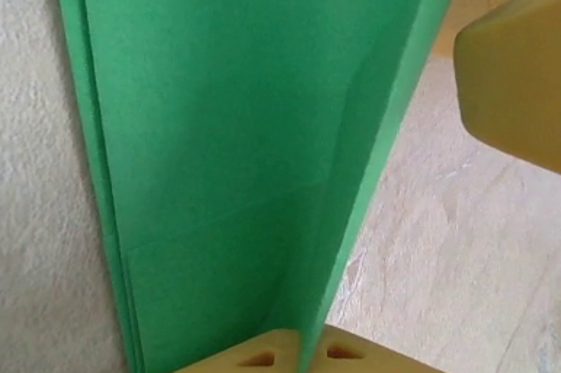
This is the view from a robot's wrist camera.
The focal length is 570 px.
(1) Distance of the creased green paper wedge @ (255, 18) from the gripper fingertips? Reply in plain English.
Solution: From the end effector fingertips to the creased green paper wedge @ (255, 18) it is 5.5 centimeters.
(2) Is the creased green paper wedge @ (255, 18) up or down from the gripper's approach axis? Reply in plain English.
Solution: In the tool frame, the vertical direction toward the creased green paper wedge @ (255, 18) is up.
